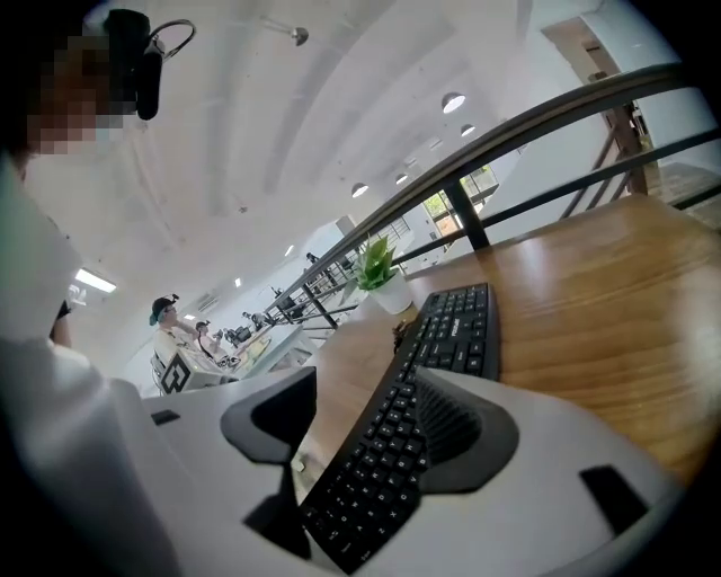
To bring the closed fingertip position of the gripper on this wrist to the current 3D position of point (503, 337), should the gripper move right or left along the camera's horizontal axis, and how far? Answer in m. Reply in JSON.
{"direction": "right", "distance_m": 0.200}

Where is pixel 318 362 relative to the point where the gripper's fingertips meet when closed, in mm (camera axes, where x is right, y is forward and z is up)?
(-138, 381, -182)

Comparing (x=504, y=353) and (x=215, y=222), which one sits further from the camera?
(x=215, y=222)

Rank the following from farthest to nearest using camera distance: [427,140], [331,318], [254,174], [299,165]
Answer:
1. [427,140]
2. [299,165]
3. [254,174]
4. [331,318]

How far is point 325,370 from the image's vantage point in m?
0.427

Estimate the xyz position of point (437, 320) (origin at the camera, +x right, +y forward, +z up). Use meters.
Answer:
(0.125, 0.278, -0.060)

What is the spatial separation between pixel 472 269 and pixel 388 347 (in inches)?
11.63

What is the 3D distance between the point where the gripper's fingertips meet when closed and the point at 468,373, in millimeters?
148

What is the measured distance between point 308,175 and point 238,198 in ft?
6.153

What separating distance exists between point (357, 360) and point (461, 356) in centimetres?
25.2

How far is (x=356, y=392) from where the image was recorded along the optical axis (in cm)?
28.8

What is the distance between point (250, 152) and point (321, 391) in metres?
3.815

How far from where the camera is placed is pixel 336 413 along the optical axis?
267 millimetres

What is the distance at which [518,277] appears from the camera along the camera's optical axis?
0.265 meters

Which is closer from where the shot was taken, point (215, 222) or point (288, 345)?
point (288, 345)

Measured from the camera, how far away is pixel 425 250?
26.45 inches

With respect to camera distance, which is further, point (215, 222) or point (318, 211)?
point (318, 211)

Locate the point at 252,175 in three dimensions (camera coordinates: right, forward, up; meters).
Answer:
(-2.313, 2.756, 2.278)

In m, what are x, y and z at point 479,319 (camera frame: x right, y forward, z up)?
(0.171, 0.226, -0.050)

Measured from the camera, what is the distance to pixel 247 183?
2823mm

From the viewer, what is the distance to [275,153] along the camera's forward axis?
2682mm

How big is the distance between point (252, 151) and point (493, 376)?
3966mm

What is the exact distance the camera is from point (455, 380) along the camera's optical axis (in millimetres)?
78

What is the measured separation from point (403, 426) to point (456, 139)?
652.3cm

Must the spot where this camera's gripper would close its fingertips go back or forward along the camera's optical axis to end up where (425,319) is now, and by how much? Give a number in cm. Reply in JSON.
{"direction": "forward", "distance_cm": 19.5}

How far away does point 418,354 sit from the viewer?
0.773 ft

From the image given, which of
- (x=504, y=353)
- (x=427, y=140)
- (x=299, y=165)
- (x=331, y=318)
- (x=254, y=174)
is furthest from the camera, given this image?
(x=427, y=140)
